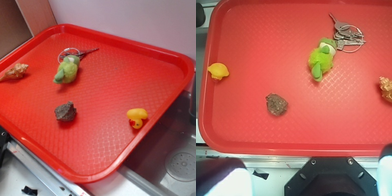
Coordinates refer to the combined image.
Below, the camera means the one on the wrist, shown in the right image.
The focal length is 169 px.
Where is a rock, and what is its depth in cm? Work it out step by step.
Pixel: (276, 104)
Edge pixels: (266, 98), (285, 111)
Size in the image = √((285 - 266)² + (111 - 98)²) = 23 px
Physical size ≈ 3.8 cm
Depth = focal length · physical size / size in the image = 169 · 3.8 / 23 = 27.9 cm
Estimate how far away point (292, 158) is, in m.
0.288
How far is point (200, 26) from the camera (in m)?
0.320
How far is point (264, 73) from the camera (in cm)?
30.4
